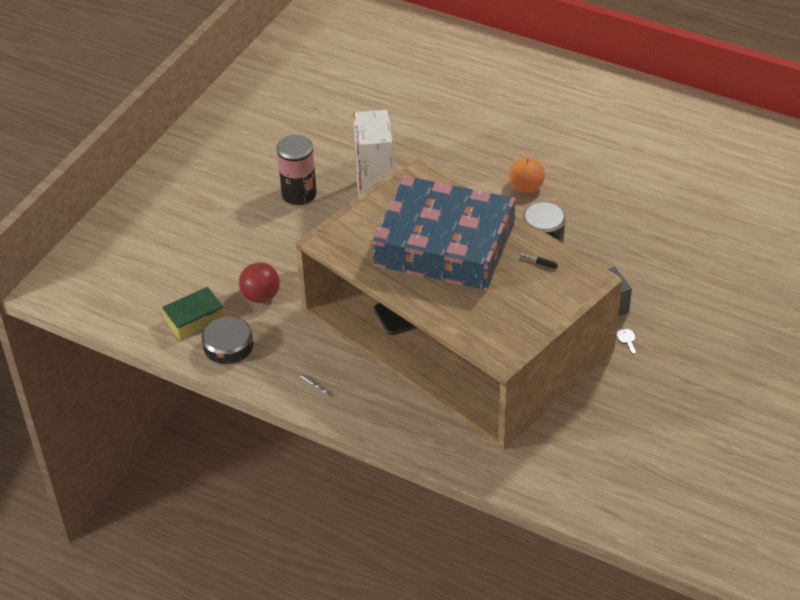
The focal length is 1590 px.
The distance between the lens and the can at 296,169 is 2.9 m.
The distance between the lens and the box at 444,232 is 2.6 m.
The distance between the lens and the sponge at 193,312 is 2.7 m.
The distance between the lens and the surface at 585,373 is 2.6 m.
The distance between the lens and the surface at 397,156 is 3.0 m.
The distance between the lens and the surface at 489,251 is 2.5 m.
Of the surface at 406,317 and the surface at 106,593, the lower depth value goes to the surface at 406,317.
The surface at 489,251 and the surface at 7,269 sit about 0.9 m from each other.
